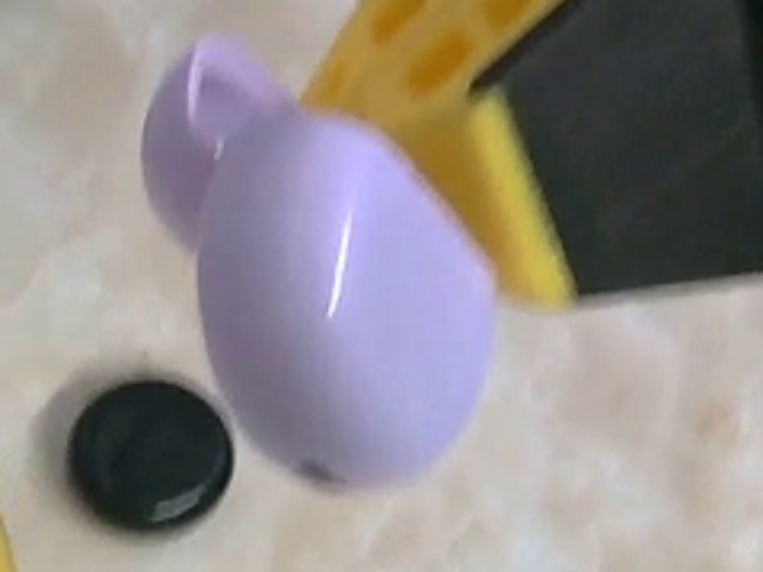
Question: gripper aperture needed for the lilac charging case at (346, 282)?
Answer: 2.9 cm

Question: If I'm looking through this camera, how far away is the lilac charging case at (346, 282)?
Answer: 12.9 cm

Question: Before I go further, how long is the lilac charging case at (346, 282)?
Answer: 5.3 cm

